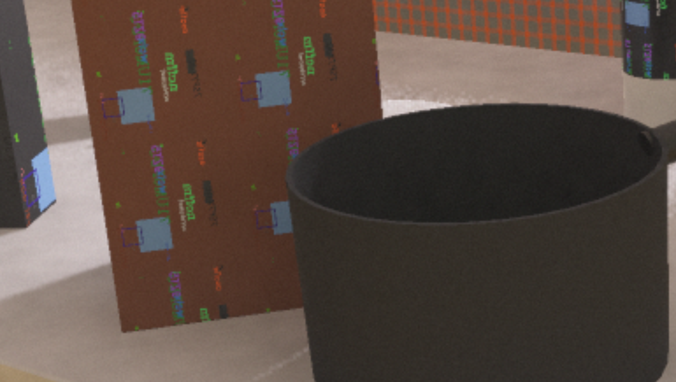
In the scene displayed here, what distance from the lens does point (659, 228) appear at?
0.838 m

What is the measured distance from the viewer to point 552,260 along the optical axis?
79.2 cm

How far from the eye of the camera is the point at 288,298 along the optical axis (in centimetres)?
100.0

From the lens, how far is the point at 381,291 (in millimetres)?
811

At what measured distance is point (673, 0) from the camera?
1.229m

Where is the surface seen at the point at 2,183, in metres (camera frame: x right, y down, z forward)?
(-0.233, -0.005, 1.181)

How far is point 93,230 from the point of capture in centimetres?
117.3

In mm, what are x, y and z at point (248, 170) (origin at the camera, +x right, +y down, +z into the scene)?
(-52, -12, 972)

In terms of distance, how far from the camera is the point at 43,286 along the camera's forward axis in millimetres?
1080

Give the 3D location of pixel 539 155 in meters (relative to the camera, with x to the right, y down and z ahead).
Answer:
(0.117, -0.021, 0.965)

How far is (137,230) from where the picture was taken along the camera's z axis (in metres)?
0.975

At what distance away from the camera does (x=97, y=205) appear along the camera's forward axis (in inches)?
48.14
